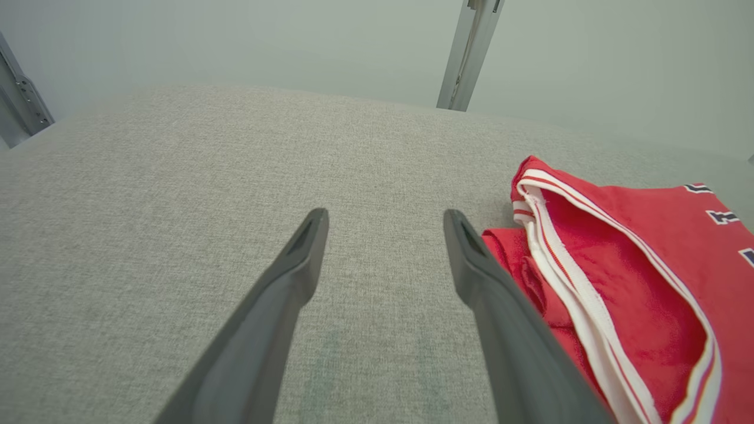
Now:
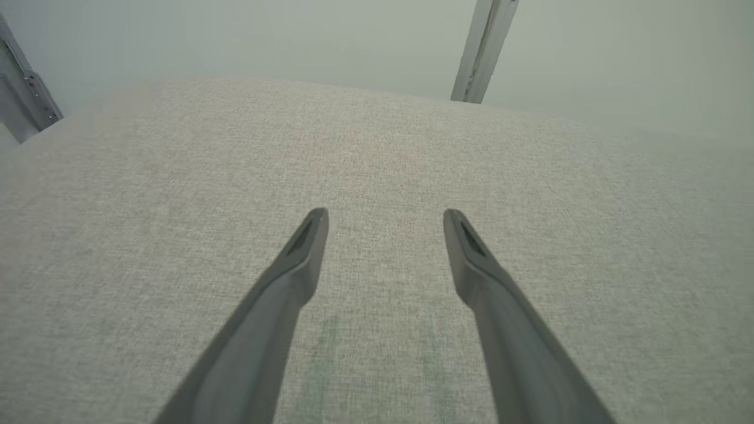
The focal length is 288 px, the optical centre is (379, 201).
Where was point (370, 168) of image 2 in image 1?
[347, 171]
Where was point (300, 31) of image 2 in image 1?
[289, 40]
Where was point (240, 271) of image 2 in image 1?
[218, 264]
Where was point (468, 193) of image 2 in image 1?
[438, 194]
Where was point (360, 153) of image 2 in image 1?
[338, 157]
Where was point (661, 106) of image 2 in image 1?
[640, 113]
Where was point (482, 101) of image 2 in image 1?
[467, 108]
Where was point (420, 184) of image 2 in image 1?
[393, 185]
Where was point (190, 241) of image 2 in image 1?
[172, 237]
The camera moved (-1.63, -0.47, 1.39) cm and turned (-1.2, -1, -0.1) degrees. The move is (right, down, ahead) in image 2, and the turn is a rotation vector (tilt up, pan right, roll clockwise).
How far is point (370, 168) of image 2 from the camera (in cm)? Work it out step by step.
Same point in image 1: (347, 171)
Lens distortion: small
With the camera's turn undone = (347, 171) rotated by (1.2, 1, 0.1) degrees = (352, 165)
Parallax in x = 352 - 370 = -18 px
Pixels from centre = 352 - 379 = -27 px
Depth = (focal length * move right - pixels from centre * move ahead) / parallax = (288 * (-1.63) - (-27) * 1.39) / (-18) = (-469.44 - (-37.53)) / (-18) = -431.91 / (-18) = 24.0 cm
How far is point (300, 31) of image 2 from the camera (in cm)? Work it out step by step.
Same point in image 1: (289, 40)
Lens distortion: small
With the camera's turn undone = (289, 40) rotated by (1.2, 1, 0.1) degrees = (294, 33)
Parallax in x = 294 - 300 = -6 px, too small to triangulate
Depth by eye ~ 58.0 cm
